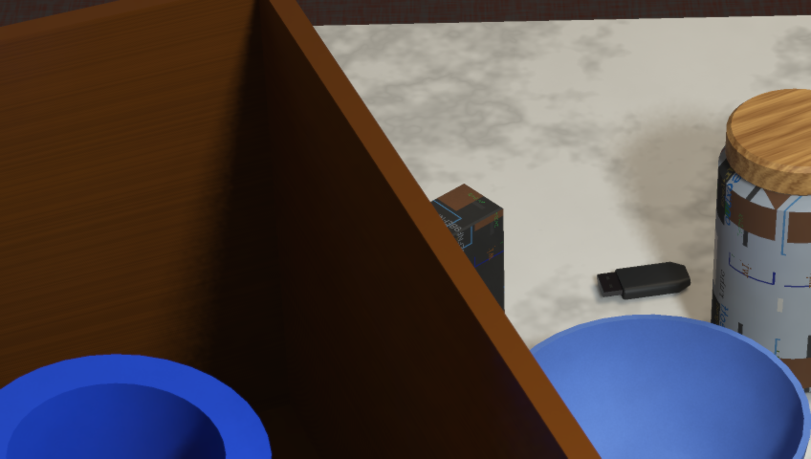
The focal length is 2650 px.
**How far away does pixel (521,275) sit from the point where this was shot in metres? A rough figure will do. Format: JSON**
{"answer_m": 1.2}

**What distance is the plug at (645,280) from the camera at in metres? A rough figure will do. Format: JSON**
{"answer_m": 1.2}

**How much more distant from the viewpoint is pixel (311,10) than pixel (53,267) in metres? A rough figure will do. Format: JSON**
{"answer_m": 1.8}

**checking depth order, pixel (463,55) or pixel (281,248) nearer the camera? Format: JSON**
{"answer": "pixel (281,248)"}

**is pixel (473,395) more distant from the lens than pixel (607,215)
Format: JSON**
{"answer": false}

**Give the 3D distance separating pixel (281,248) and pixel (607,215). Use metres. A rough figure will do. Format: JSON**
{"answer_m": 0.2}

